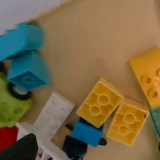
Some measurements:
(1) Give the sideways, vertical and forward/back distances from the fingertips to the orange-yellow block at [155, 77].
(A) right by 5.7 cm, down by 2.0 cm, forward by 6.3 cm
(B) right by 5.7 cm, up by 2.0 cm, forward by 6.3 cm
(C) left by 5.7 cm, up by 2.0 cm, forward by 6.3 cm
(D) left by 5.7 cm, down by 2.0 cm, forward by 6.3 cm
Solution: (B)
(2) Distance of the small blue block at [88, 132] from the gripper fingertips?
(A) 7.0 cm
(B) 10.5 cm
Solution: (A)
